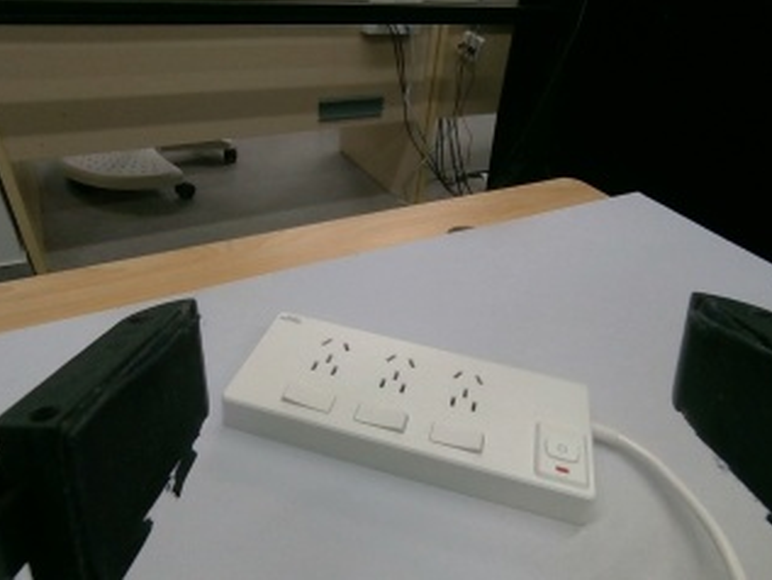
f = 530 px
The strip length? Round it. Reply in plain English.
Probably 0.21m.
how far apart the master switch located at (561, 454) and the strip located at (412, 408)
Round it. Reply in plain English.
Just about 0.09m.
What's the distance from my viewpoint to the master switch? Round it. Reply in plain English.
0.29m or so.
